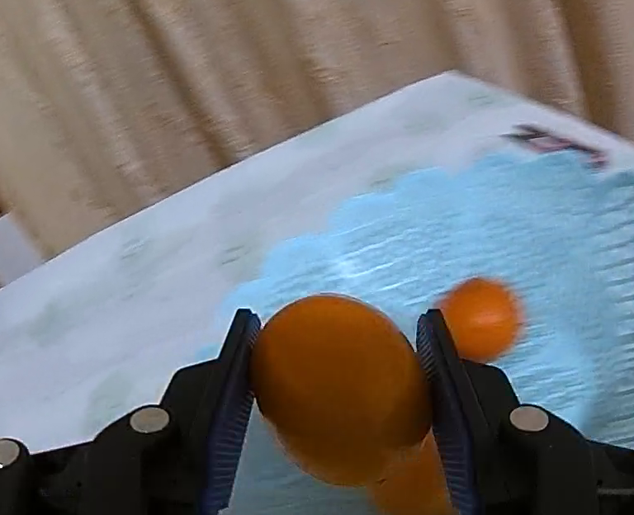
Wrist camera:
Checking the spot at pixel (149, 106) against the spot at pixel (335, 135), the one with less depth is the spot at pixel (335, 135).
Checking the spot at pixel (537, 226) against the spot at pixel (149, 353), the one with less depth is the spot at pixel (537, 226).
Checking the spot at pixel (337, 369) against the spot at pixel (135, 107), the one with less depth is the spot at pixel (337, 369).
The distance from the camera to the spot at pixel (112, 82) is sixty-seven centimetres.
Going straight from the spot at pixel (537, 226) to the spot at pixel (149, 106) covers sixty-four centimetres.
